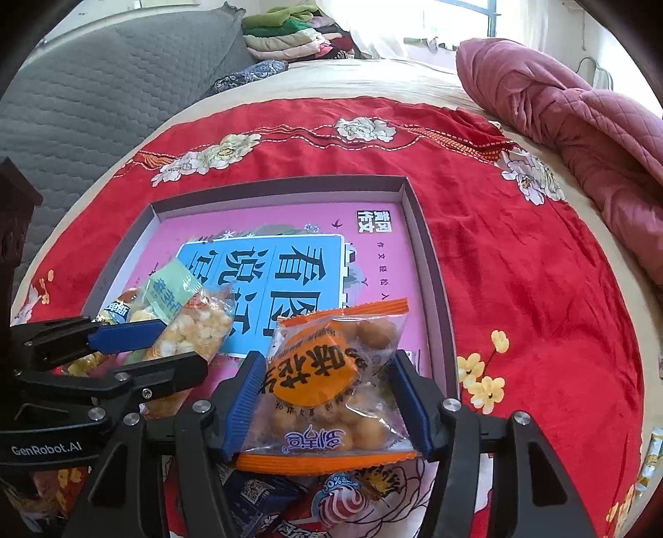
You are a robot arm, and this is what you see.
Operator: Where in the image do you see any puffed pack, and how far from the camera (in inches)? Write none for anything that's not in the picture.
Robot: [194, 331], 5.3 inches
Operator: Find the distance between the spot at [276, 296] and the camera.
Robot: 7.3 inches
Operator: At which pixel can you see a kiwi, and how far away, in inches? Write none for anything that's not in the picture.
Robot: none
